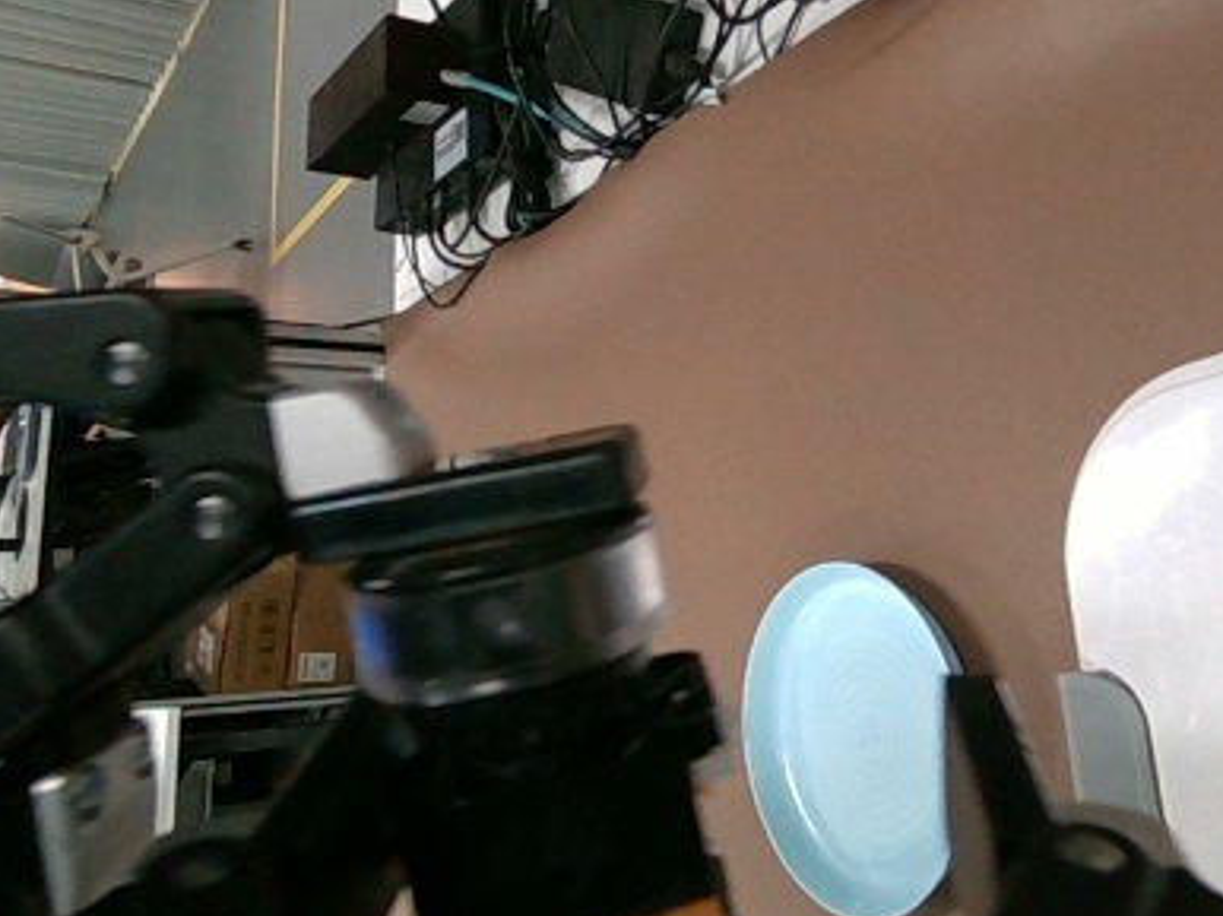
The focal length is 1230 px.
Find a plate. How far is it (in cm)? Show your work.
Position in the image: (841, 702)
Edge pixels: (839, 913), (856, 565)
Apparent span = sqrt((856 - 839)^2 + (913 - 565)^2) = 348 px
Actual span ≈ 18.2 cm
Depth = focal length * actual span / apparent span = 1230 * 18.2 / 348 = 64.3 cm
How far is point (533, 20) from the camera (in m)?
1.066
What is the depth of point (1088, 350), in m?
0.585
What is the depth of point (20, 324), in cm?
16.0
